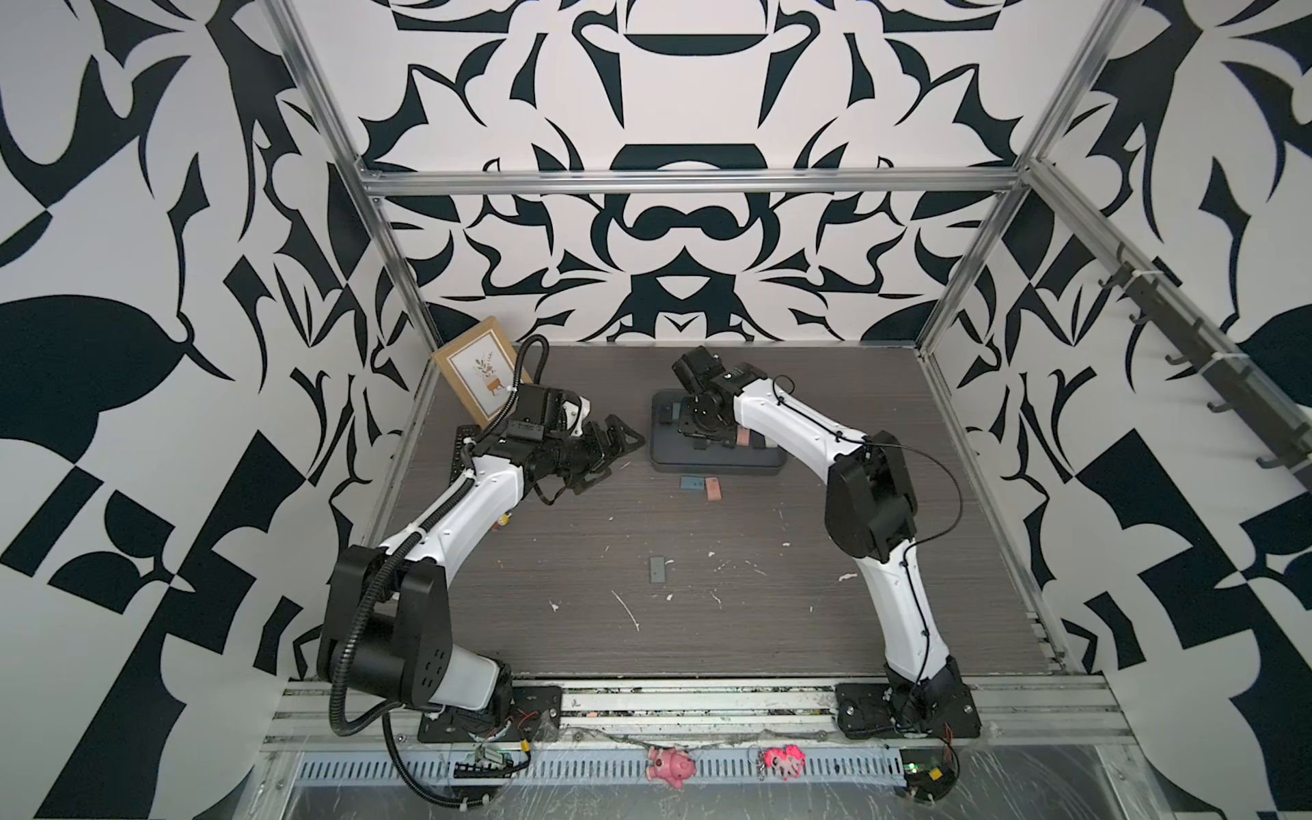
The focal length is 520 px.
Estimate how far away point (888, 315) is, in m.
1.21
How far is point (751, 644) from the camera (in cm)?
82.0
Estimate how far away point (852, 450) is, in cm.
59.0
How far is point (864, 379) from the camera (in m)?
1.22
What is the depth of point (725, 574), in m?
0.89
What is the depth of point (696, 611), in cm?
85.6
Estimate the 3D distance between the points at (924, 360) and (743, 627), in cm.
82.4
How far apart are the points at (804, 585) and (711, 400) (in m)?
0.39
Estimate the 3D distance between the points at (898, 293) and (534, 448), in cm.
93.8
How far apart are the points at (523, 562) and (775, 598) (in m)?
0.44
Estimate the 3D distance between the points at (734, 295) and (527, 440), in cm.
66.2
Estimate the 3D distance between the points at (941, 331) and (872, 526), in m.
0.81
